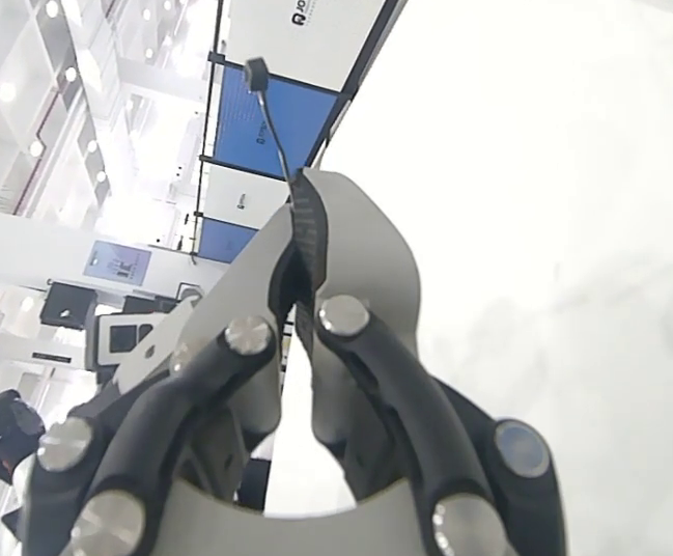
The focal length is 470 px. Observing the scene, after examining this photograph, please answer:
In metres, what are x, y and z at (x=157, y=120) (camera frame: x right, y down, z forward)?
(-2.326, -2.052, 5.653)

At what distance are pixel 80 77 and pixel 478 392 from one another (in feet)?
20.599

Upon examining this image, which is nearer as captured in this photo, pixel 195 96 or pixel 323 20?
pixel 323 20

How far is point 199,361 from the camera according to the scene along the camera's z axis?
8.6cm

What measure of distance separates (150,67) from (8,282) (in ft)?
10.654

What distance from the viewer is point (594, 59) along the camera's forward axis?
0.207 m

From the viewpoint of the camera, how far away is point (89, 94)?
205.27 inches

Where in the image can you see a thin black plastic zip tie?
(256, 75)

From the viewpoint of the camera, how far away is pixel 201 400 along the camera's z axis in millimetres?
82

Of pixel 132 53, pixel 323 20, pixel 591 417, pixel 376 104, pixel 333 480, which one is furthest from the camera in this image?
pixel 132 53

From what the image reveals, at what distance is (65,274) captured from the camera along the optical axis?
11.883 ft

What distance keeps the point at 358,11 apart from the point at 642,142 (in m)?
2.223

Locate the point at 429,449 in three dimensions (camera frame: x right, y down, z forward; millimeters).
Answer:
(14, 24, 73)

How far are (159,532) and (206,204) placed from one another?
12.701 ft

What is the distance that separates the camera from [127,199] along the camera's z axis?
564.2 centimetres

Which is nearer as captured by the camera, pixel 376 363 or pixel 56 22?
pixel 376 363

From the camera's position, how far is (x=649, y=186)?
0.566 feet

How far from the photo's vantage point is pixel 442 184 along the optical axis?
0.338 m
